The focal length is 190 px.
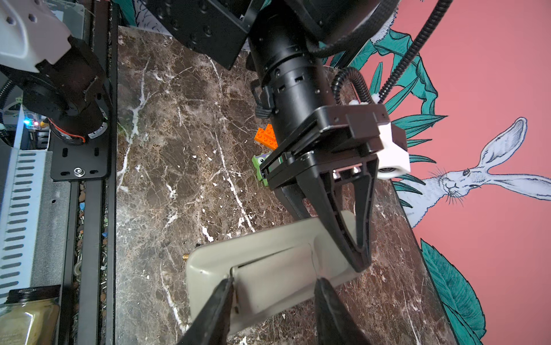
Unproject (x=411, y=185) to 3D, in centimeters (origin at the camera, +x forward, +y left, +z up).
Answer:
(60.7, -43.5, -2.0)

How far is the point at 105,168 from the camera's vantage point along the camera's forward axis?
32.7 centimetres

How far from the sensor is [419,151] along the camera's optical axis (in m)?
0.581

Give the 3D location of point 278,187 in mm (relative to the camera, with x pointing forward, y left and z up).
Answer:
(165, -4, -7)

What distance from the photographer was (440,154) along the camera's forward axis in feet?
1.765

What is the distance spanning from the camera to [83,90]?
0.259m

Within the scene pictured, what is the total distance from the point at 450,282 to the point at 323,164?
671 mm

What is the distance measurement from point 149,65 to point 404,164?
531mm

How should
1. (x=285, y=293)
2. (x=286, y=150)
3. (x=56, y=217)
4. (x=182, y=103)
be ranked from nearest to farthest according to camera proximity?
1. (x=285, y=293)
2. (x=286, y=150)
3. (x=56, y=217)
4. (x=182, y=103)

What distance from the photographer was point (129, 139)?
368mm

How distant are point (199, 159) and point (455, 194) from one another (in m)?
0.656

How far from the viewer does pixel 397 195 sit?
24.35 inches

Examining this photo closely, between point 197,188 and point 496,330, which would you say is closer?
point 197,188

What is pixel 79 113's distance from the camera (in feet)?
0.914

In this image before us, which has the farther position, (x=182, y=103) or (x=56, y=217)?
(x=182, y=103)

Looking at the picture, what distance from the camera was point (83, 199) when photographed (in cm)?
31.1

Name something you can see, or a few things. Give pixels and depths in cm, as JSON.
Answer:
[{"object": "battery lid", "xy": [277, 266], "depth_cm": 11.6}, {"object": "plastic tray", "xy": [262, 244], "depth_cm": 11.7}]

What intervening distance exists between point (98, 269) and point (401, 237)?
681mm
